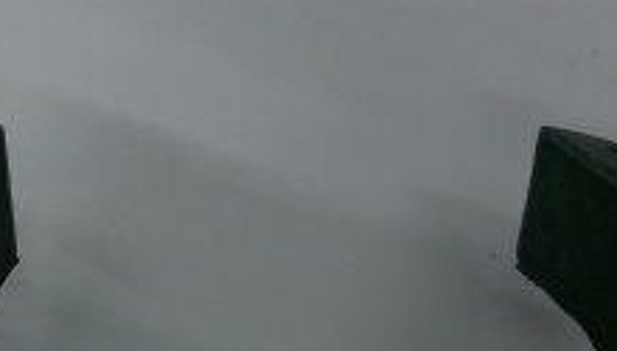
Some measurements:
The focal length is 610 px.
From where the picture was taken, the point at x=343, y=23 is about 13 cm away.
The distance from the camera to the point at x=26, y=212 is 11 cm.
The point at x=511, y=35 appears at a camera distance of 14 cm.
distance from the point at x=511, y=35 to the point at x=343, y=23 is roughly 4 cm
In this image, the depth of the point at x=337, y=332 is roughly 12 cm.
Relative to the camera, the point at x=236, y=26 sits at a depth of 13 cm.
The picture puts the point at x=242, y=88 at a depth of 12 cm.
